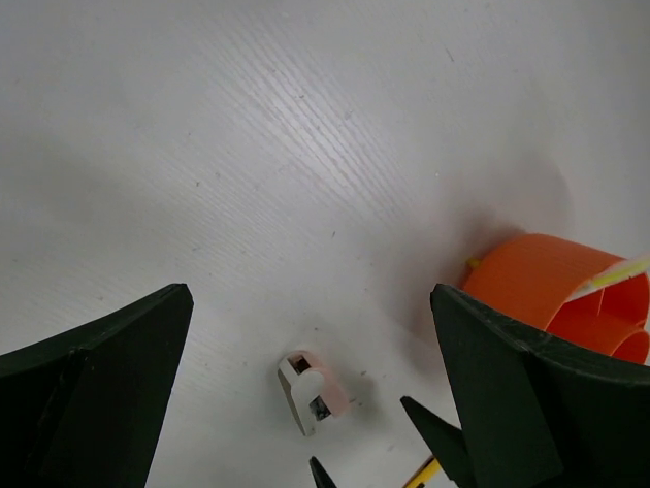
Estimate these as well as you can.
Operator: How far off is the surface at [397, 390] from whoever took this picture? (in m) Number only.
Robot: 0.366
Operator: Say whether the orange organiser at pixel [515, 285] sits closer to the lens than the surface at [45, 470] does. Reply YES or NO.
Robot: NO.
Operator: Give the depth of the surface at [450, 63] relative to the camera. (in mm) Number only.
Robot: 280
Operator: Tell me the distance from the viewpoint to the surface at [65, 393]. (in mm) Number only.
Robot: 79
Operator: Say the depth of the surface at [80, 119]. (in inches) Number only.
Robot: 7.7
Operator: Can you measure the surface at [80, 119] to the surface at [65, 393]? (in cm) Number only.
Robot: 16.1
